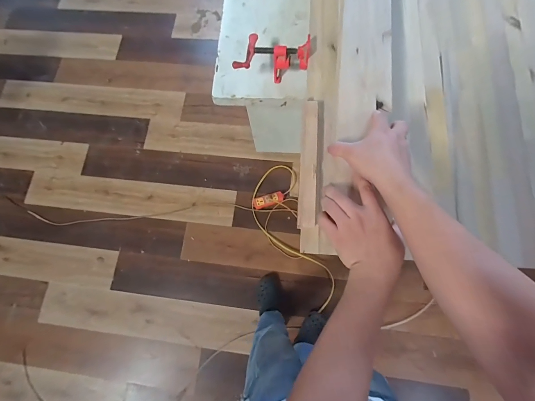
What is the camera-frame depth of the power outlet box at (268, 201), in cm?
136.5
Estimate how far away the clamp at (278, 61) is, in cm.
65.3
